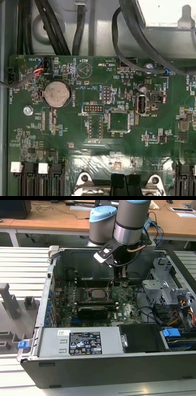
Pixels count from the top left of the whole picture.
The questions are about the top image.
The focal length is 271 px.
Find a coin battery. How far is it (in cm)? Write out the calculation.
Location: (56, 93)
Opposite edges: (47, 104), (67, 83)
Size in pixels = √((67 - 47)² + (104 - 83)²) = 29 px
Real size ≈ 2.2 cm
Depth = focal length · real size / size in pixels = 271 · 2.2 / 29 = 20.6 cm
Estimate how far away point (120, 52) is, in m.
0.208
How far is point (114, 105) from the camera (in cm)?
21.3
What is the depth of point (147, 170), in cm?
21.3
